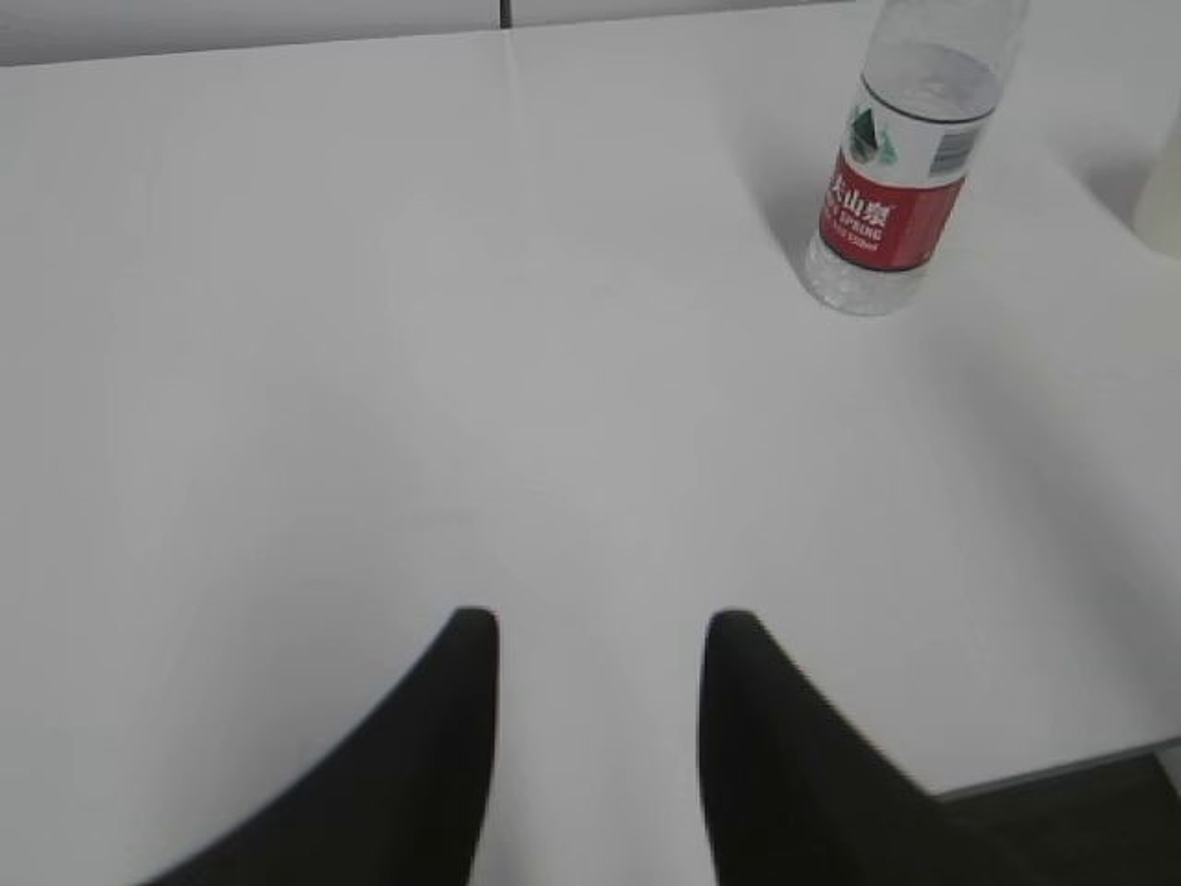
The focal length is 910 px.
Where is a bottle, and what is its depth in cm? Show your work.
Position in the image: (903, 181)
Edges: (846, 126), (969, 167)
Size in the image = sqrt((969 - 846)^2 + (167 - 126)^2) = 130 px
True size: about 5.7 cm
Distance from the camera = focal length * true size / size in the image = 910 * 5.7 / 130 = 39.9 cm
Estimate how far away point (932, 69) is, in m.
0.38
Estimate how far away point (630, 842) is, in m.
0.30
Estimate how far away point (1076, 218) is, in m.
0.53
